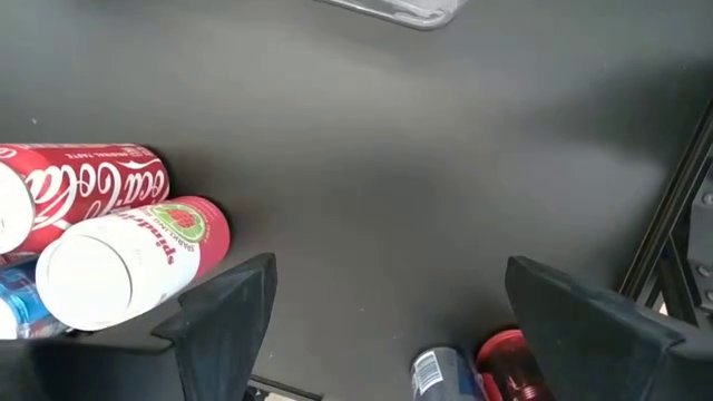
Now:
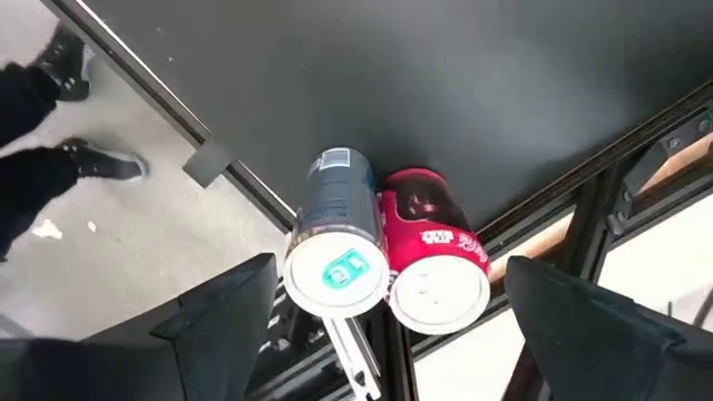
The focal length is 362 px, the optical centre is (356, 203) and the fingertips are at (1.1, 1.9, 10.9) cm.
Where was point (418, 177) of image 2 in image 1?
[504, 348]
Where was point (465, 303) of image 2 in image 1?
out of view
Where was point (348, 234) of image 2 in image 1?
out of view
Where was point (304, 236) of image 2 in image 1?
out of view
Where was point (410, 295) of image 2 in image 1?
out of view
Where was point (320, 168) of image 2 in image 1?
[420, 391]
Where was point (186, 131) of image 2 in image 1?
[305, 400]
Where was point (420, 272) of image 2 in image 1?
out of view
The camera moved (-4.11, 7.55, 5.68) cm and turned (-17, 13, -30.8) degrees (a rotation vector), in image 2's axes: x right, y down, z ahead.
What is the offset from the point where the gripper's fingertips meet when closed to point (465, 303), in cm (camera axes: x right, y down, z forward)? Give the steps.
Match in image 1: out of view, so can't triangulate
Depth: about 18.8 cm
Right of the camera = (x - centre x) * depth / focal length = (465 - 356) * 18.8 / 362 = 5.7 cm
Down from the camera = (y - centre y) * depth / focal length = (303 - 203) * 18.8 / 362 = 5.2 cm
Offset = (right, down, depth) - fingertips = (5.7, 5.2, 18.8) - (1.1, 1.9, 10.9) = (4.6, 3.3, 7.9) cm
Between the fingers? no
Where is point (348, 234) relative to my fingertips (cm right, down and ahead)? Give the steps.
Match in image 1: out of view, so can't triangulate
Depth: about 15.8 cm
Right of the camera = (x - centre x) * depth / focal length = (348 - 356) * 15.8 / 362 = -0.3 cm
Down from the camera = (y - centre y) * depth / focal length = (234 - 203) * 15.8 / 362 = 1.4 cm
Offset = (right, down, depth) - fingertips = (-0.3, 1.4, 15.8) - (1.1, 1.9, 10.9) = (-1.4, -0.5, 4.9) cm
Between the fingers? no
